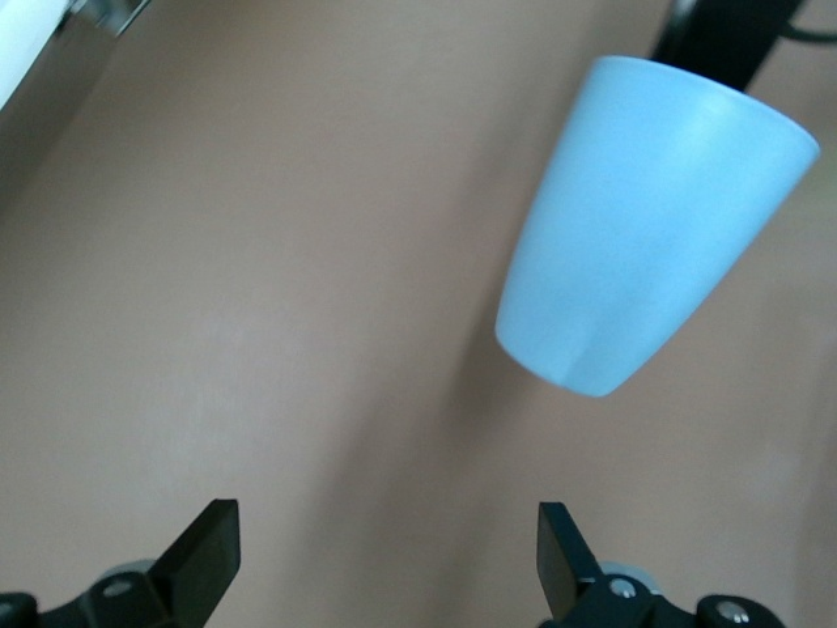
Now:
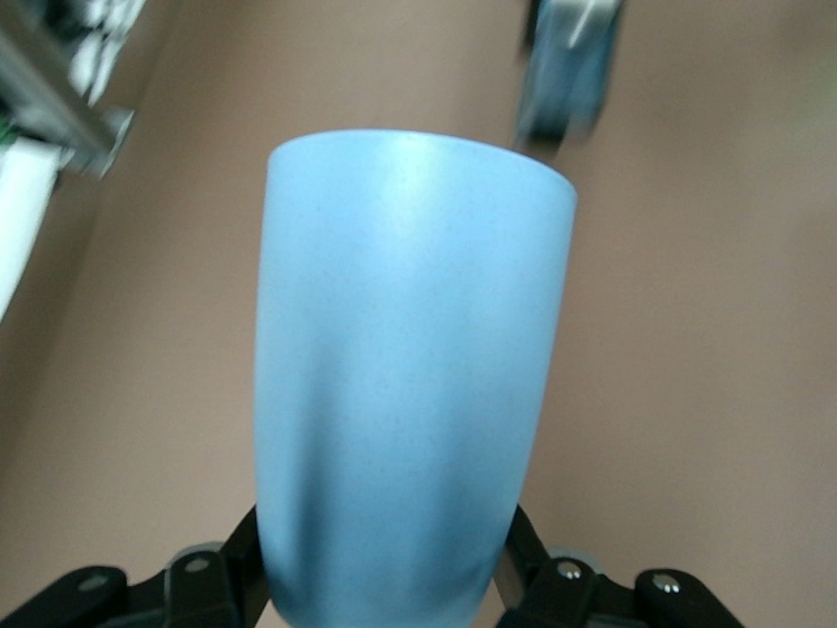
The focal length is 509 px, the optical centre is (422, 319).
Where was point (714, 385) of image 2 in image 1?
[653, 418]
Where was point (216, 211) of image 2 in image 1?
[221, 115]
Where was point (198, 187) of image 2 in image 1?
[208, 85]
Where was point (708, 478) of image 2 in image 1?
[623, 500]
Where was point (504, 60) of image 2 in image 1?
[548, 51]
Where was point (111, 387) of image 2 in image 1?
[67, 266]
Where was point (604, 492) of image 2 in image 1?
[528, 491]
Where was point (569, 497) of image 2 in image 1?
[494, 488]
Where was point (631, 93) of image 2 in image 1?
hidden
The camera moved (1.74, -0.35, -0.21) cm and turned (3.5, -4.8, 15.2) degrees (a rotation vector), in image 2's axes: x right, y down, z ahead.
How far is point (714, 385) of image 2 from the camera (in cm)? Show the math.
Same point in image 1: (653, 418)
Lens distortion: small
Without the rotation = (653, 418) rotated by (-3.5, 4.8, -15.2) degrees = (732, 382)
Disparity in x = 732 - 714 = 18 px
Pixels from centre = 732 - 422 = 310 px
Depth = (focal length * move right - pixels from centre * move ahead) / disparity = (509 * 1.74 - 310 * (-0.21)) / 18 = (885.66 - (-65.1)) / 18 = 950.76 / 18 = 52.8 cm
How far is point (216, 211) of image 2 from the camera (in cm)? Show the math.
Same point in image 1: (221, 115)
Lens distortion: small
Without the rotation = (221, 115) rotated by (-3.5, 4.8, -15.2) degrees = (232, 207)
Disparity in x = 232 - 216 = 16 px
Pixels from centre = 232 - 422 = -190 px
Depth = (focal length * move right - pixels from centre * move ahead) / disparity = (509 * 1.74 - (-190) * (-0.21)) / 16 = (885.66 - 39.9) / 16 = 845.76 / 16 = 52.9 cm
